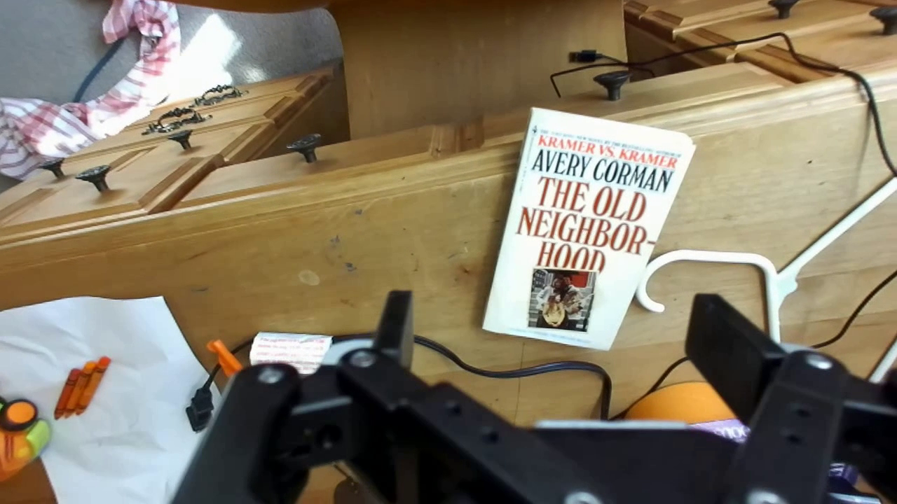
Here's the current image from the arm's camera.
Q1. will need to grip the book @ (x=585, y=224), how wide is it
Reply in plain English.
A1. Edge to edge, the book @ (x=585, y=224) spans 10.6 cm.

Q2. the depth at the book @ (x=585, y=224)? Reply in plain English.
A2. By my estimate, the book @ (x=585, y=224) is 36.0 cm from the camera.

